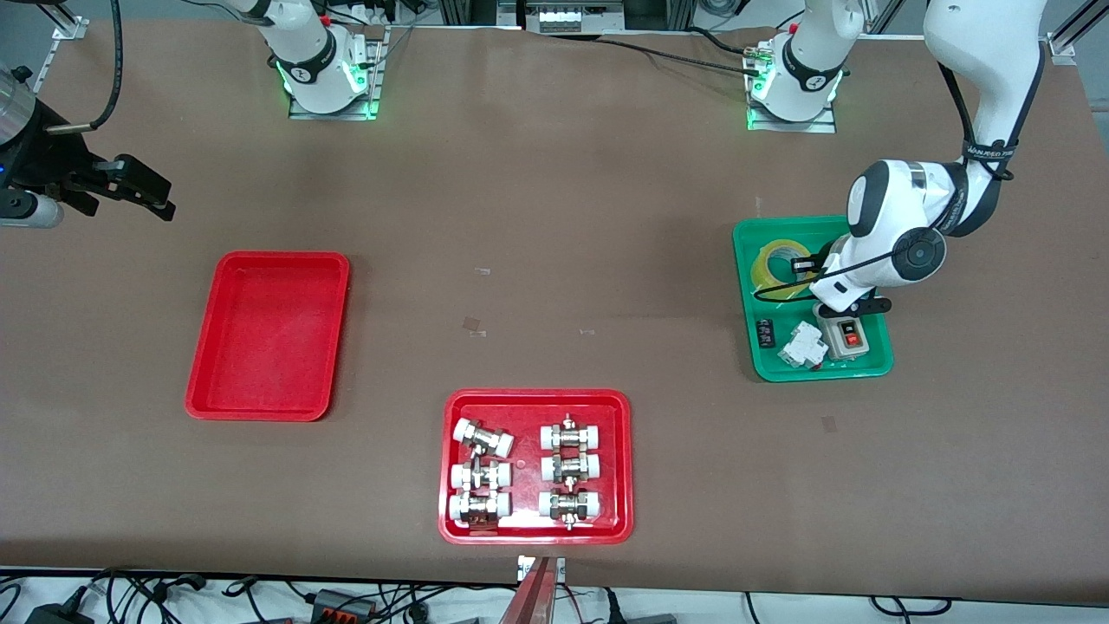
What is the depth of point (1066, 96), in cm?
128.7
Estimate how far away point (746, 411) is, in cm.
105.5
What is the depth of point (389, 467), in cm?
102.4
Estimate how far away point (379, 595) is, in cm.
95.8
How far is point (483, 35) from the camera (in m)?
1.330
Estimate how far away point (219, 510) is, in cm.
99.7
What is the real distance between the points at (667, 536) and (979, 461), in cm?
58.9
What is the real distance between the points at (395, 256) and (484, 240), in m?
0.185
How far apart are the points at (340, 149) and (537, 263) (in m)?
0.515
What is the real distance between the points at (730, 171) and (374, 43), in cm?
87.8
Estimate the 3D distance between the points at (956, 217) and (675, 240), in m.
0.500
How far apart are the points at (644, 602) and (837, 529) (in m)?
0.362
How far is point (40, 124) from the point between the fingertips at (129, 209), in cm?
16.1
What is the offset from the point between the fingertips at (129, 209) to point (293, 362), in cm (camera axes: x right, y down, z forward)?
0.1, 21.8, 41.6
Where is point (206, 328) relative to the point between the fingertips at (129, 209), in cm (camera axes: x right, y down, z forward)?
-17.0, 15.2, 42.4
